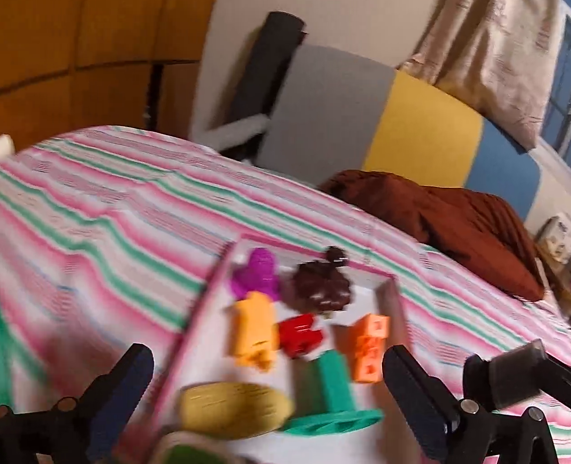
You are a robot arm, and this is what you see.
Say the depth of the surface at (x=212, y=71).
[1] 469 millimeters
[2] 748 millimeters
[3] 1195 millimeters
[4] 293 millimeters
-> [3]
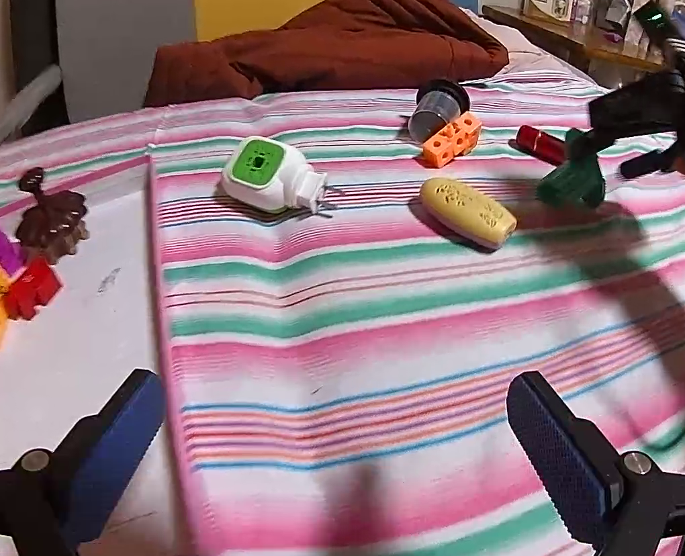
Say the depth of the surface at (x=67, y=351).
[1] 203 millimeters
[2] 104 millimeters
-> [1]
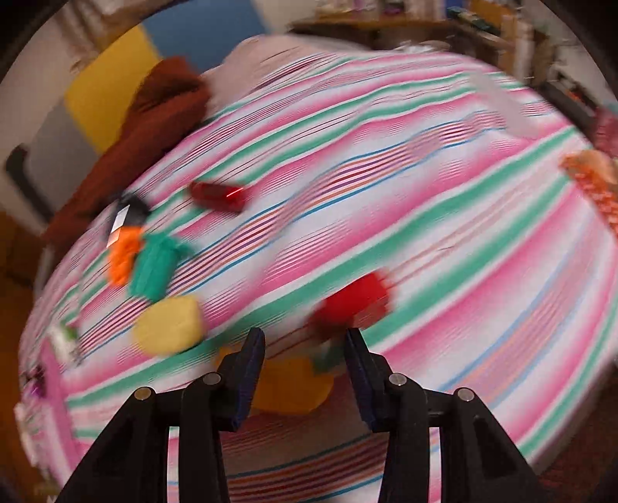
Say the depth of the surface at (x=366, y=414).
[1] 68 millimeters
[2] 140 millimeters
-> [1]
